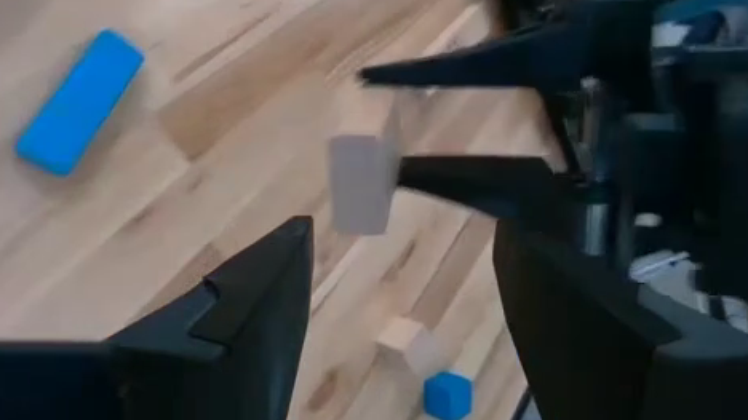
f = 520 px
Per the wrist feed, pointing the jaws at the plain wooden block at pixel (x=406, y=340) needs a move down.
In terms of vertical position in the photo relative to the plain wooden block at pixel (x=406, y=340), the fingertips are further up.
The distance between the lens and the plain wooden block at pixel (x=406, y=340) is 41 cm.
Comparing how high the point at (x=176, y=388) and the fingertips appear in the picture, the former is lower.
